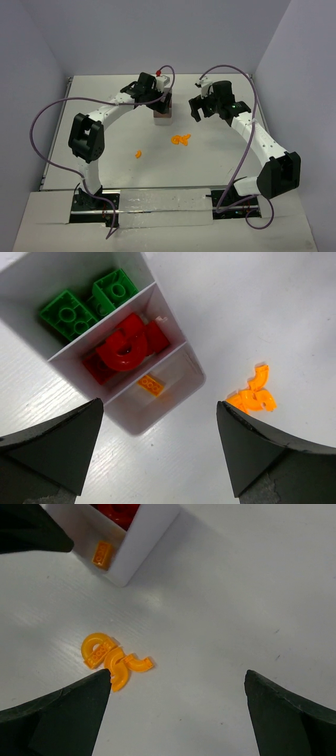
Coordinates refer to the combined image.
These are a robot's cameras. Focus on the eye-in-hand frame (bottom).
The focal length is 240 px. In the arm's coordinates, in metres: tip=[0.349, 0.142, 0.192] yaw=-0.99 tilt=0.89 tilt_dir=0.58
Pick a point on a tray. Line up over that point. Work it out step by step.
Tray: pixel (138, 540)
Where the gripper would land: (182, 661)
Offset right in the picture ≈ -0.049 m
Offset up in the picture ≈ 0.140 m
Picture right, in the arm's axes = (cos(yaw), sin(yaw)) = (cos(-0.99), sin(-0.99)) = (0.549, -0.836)
Picture up, in the arm's axes = (-sin(yaw), cos(yaw)) = (0.836, 0.549)
Move = offset right * picture right + offset up * picture up = -0.049 * (0.549, -0.836) + 0.140 * (0.836, 0.549) = (0.090, 0.118) m
Target = tip + move = (0.349, 0.142) + (0.090, 0.118) = (0.439, 0.260) m
Distance to move = sqrt(0.090^2 + 0.118^2) = 0.148 m
Lined up before moving (within 0.02 m)? 0.148 >= 0.02, so no
